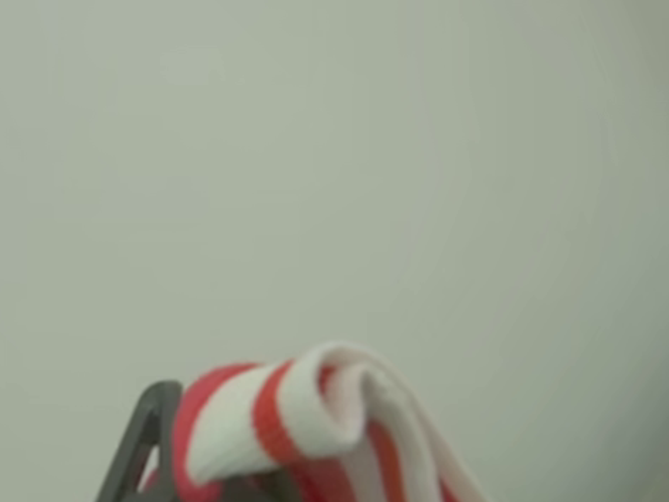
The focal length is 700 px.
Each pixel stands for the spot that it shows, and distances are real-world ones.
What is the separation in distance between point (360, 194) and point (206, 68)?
0.23 m

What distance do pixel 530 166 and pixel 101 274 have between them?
2.110ft

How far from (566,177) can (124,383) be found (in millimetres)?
724

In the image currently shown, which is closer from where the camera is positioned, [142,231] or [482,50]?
[142,231]

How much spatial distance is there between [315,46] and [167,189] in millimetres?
275

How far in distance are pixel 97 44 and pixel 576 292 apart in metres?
0.73

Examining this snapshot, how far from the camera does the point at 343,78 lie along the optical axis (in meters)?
0.89

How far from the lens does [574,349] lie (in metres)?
1.02

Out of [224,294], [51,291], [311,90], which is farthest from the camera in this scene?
[311,90]

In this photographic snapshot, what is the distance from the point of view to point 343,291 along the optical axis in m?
0.82

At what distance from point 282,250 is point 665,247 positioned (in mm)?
695

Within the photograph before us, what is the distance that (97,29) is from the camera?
72.1 cm

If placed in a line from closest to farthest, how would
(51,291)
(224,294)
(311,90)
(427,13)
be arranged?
(51,291) → (224,294) → (311,90) → (427,13)

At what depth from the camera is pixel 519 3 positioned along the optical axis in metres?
1.10

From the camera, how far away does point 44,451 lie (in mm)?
596

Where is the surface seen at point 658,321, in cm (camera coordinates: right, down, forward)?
(49.2, 11.3, 113.7)

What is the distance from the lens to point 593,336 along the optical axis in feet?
3.44

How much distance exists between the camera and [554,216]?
3.444ft

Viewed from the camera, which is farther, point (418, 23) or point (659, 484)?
point (418, 23)

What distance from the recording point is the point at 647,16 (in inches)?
50.36

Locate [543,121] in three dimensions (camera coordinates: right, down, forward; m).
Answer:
(0.293, -0.180, 1.079)

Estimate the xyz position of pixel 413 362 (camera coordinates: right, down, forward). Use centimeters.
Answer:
(9.5, 13.7, 85.1)

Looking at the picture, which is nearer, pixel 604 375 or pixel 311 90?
pixel 311 90
